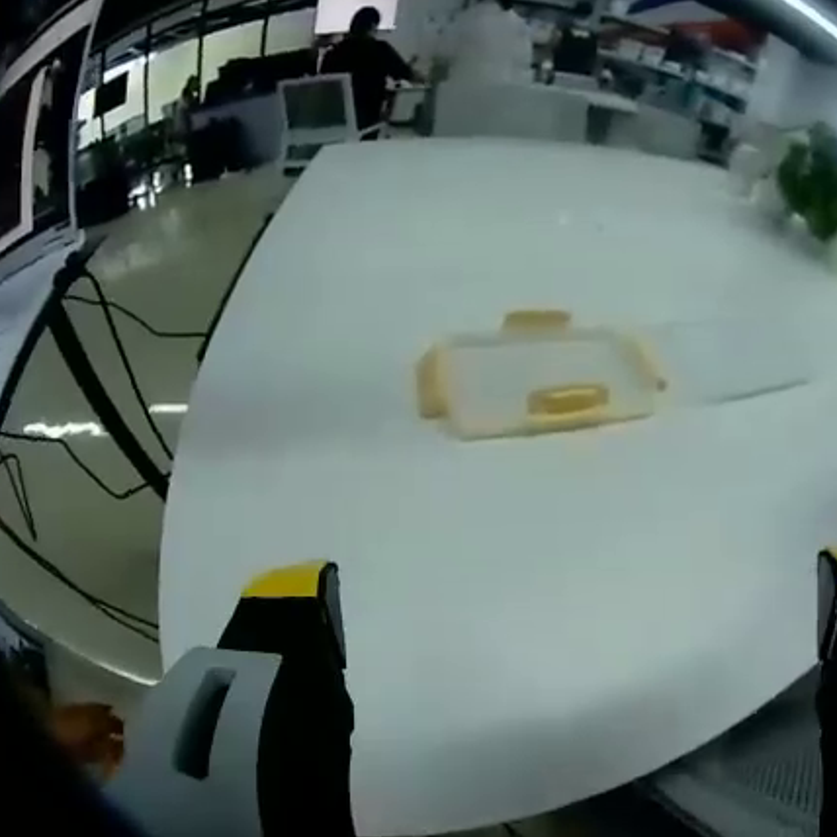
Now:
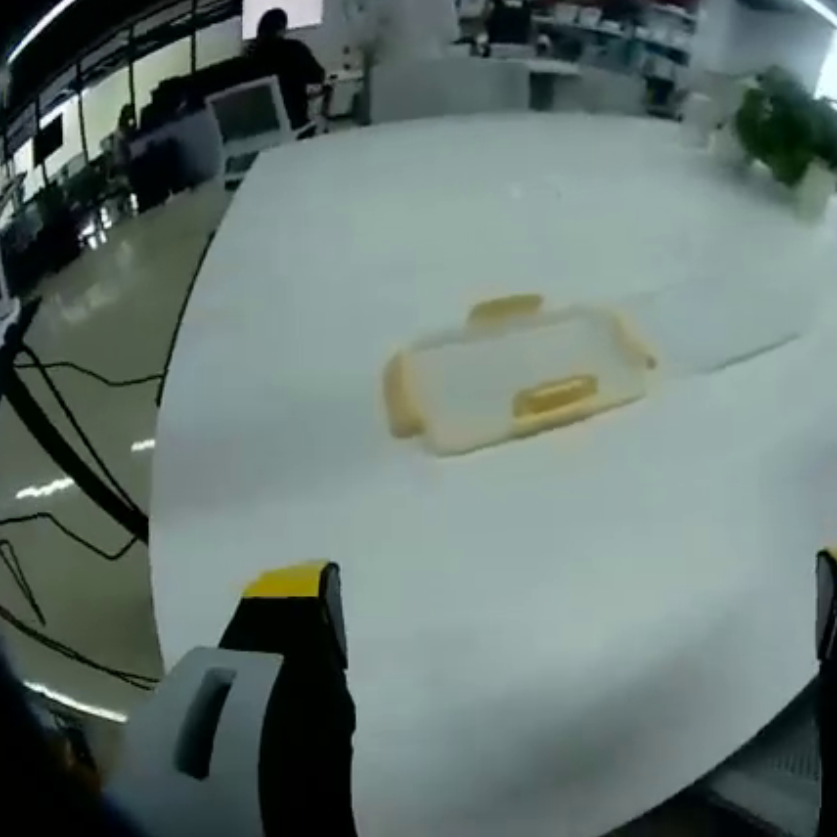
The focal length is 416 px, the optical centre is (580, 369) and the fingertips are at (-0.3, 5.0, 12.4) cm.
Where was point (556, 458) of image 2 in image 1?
[567, 459]
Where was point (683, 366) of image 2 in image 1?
[695, 395]
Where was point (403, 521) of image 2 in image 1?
[416, 491]
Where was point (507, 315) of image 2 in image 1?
[538, 327]
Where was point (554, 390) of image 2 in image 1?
[568, 393]
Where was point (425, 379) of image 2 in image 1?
[457, 372]
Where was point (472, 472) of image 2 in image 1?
[488, 459]
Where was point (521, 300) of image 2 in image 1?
[551, 314]
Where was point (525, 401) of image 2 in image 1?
[540, 400]
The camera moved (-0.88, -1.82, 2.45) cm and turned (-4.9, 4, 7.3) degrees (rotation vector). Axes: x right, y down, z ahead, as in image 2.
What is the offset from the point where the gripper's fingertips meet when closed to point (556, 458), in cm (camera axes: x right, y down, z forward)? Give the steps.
Match in image 1: (567, 459)
Lens distortion: small
Without the rotation = (567, 459) rotated by (4.9, -4, -7.3) degrees = (547, 425)
Parallax in y = 425 - 458 = -33 px
Pixels from centre = 425 - 369 = 56 px
Depth = (focal length * move down - pixels from centre * move ahead) / parallax = (416 * (-1.82) - 56 * 2.45) / (-33) = (-757.12 - 137.2) / (-33) = -894.32 / (-33) = 27.1 cm
Right of the camera = (x - centre x) * depth / focal length = (556 - 580) * 27.1 / 416 = -1.6 cm
Down from the camera = (y - centre y) * depth / focal length = (458 - 369) * 27.1 / 416 = 5.8 cm
Offset = (right, down, depth) - fingertips = (-1.6, 5.8, 27.1) - (-0.3, 5.0, 12.4) = (-1.3, 0.8, 14.7) cm
Is that point where the fingertips would close? no
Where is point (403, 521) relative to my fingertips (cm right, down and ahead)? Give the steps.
Match in image 1: (416, 491)
Lens distortion: too large to triangulate
Depth by eye ~ 21.9 cm
Right of the camera ~ -10.5 cm
Down from the camera ~ 9.0 cm
Offset = (right, down, depth) - fingertips = (-10.5, 9.0, 21.9) - (-0.3, 5.0, 12.4) = (-10.2, 4.0, 9.5) cm
Is that point where the fingertips would close? no
